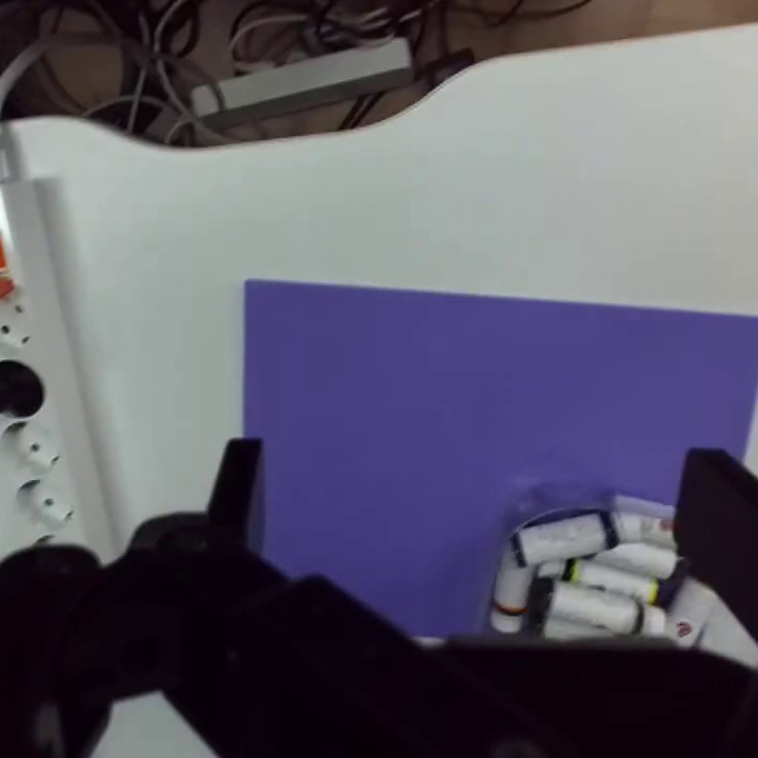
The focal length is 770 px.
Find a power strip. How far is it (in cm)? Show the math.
Position in the image: (347, 75)
Edges: (193, 111), (411, 59)
Size in pixels = √((411 − 193)² + (111 − 59)²) = 224 px
Actual size ≈ 32.1 cm
Distance = focal length × actual size ÷ size in pixels = 770 × 32.1 ÷ 224 = 110.3 cm
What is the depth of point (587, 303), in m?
0.474
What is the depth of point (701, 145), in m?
0.441
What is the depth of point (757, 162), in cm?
44.1
